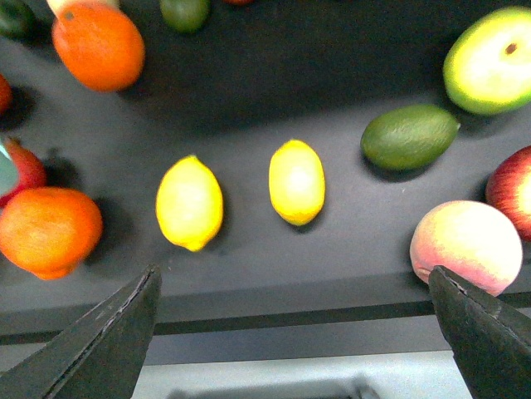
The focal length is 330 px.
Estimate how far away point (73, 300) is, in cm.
34.2
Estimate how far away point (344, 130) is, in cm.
32.1
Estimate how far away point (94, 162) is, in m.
0.387
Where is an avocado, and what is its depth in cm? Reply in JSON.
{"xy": [408, 135], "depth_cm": 26.1}
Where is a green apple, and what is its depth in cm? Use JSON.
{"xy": [489, 62], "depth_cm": 24.6}
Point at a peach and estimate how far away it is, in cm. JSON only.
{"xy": [469, 244], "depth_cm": 20.6}
